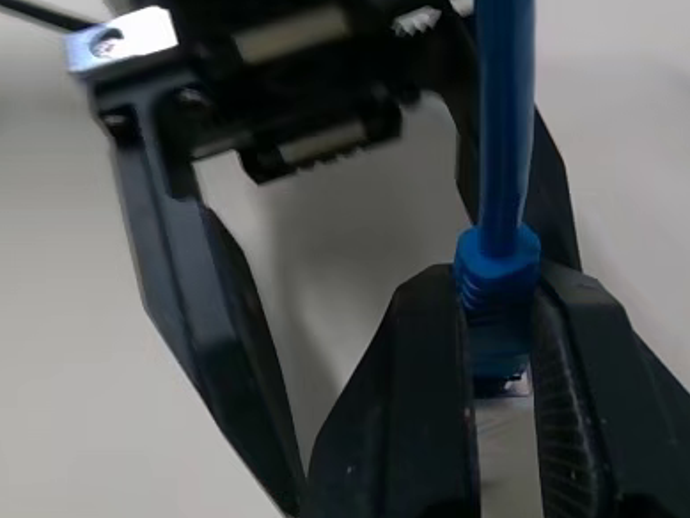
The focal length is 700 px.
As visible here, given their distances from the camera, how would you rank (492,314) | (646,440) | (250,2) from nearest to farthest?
(646,440) < (492,314) < (250,2)

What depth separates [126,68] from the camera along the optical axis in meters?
0.13

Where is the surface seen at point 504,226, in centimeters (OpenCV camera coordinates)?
(1.8, -0.4, 7.9)

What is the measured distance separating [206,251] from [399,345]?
0.05m

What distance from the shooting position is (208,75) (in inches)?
4.87

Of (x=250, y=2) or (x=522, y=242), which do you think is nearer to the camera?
(x=522, y=242)

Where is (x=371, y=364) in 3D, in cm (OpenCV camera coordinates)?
(0.3, 1.1, 7.4)

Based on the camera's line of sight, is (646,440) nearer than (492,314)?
Yes

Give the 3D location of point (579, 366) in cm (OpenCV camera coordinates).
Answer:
(2.3, 1.1, 6.9)

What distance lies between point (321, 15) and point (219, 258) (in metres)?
0.05

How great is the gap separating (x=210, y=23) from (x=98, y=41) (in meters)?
0.02

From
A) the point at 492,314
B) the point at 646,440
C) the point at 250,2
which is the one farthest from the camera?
the point at 250,2

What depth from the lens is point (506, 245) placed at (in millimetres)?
81

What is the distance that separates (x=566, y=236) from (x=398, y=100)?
4.8 cm

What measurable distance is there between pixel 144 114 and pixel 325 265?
2.94 inches

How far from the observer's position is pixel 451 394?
67 mm

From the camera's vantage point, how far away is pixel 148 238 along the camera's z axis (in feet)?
0.39

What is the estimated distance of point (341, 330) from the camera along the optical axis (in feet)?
0.59

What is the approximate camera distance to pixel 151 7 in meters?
0.13

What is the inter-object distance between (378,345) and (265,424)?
0.04m

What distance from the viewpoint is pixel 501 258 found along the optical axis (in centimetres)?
8.3

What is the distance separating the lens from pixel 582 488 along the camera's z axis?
63 mm

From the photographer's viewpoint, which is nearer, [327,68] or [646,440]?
[646,440]
